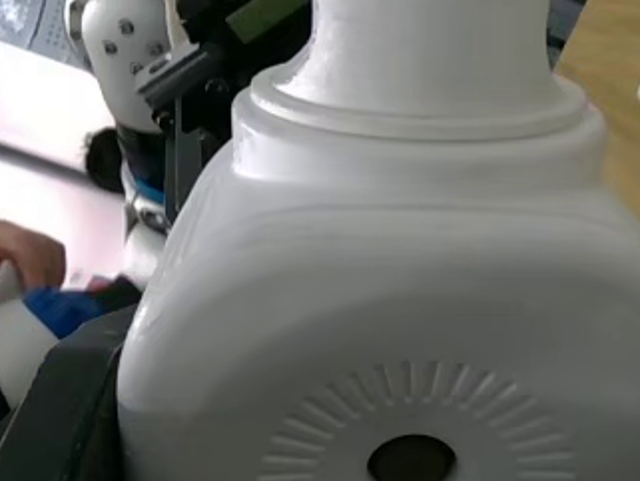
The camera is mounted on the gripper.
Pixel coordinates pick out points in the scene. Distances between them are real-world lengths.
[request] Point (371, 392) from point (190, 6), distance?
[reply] 13.8 centimeters.
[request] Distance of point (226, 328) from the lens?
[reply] 6.5 centimeters.
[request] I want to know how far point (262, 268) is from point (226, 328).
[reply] 0.6 centimeters.
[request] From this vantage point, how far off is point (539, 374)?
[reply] 6.8 centimeters.
